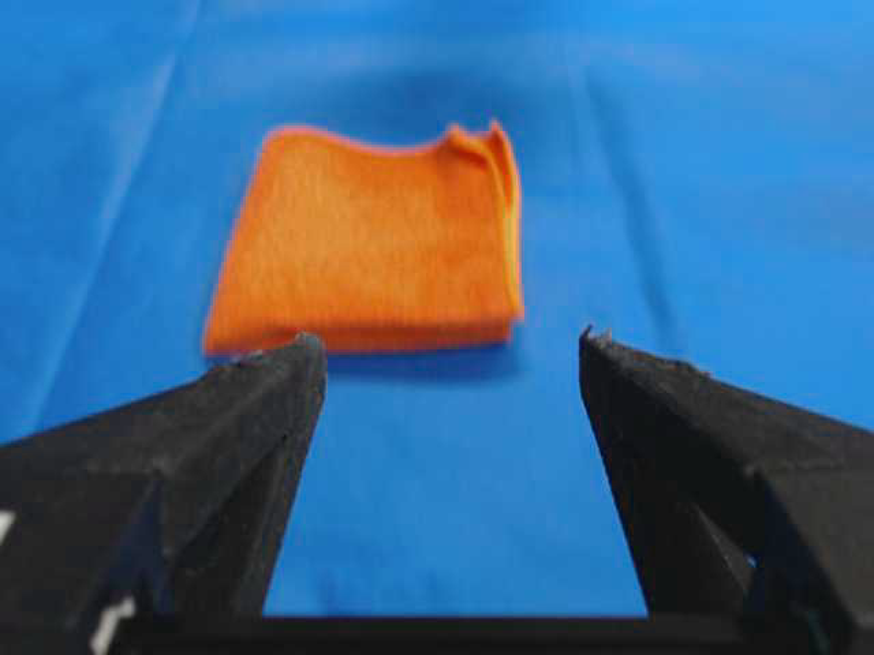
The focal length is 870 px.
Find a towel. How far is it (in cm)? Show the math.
Position in the image: (365, 246)
Edge pixels: (230, 242), (518, 234)
Apparent size = sqrt((518 - 230)**2 + (242 - 234)**2) = 288 px
Real size ~ 14.7 cm
Distance from the camera = focal length * real size / apparent size = 870 * 14.7 / 288 = 44.4 cm
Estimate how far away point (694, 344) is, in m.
0.39
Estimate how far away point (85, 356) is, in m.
0.40
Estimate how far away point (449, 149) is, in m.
0.49
